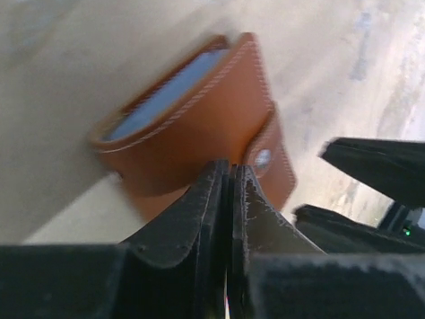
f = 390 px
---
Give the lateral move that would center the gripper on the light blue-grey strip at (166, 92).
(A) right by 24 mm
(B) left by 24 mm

B

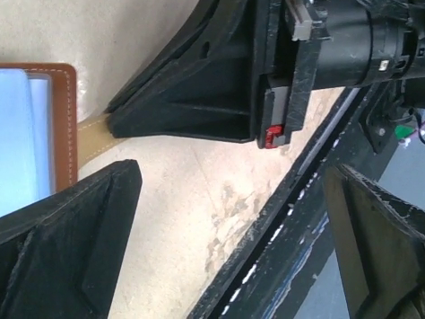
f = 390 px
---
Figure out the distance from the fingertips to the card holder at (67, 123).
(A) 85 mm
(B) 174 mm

A

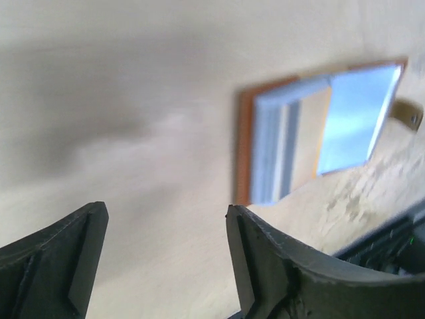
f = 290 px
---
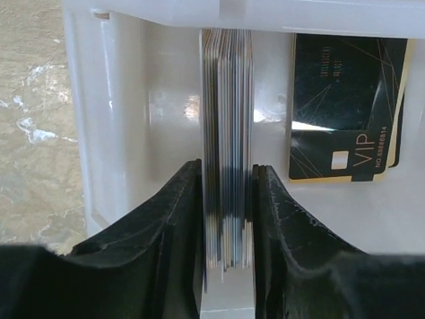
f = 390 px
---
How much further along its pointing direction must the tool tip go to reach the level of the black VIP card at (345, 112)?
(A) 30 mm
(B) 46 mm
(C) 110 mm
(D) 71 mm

B

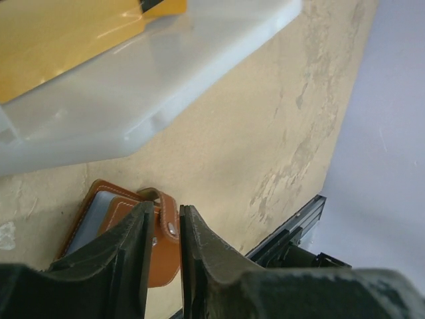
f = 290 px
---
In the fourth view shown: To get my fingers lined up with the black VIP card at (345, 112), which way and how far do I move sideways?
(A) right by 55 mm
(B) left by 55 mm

A

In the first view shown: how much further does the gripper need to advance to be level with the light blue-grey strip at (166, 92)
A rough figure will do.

20 mm.

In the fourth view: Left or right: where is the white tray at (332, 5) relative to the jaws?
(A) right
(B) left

A

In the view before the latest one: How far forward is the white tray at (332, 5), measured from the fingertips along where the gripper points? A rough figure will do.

8 mm.

